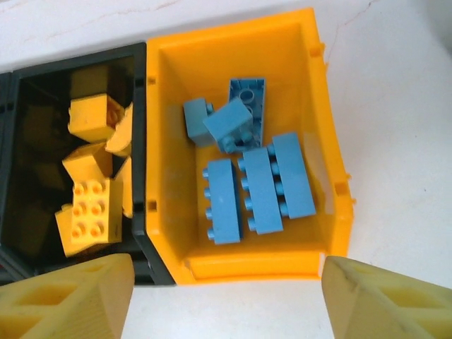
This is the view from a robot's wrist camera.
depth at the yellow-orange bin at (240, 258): 189 mm.
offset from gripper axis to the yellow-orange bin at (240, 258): 9 mm to the right; 67 mm down.
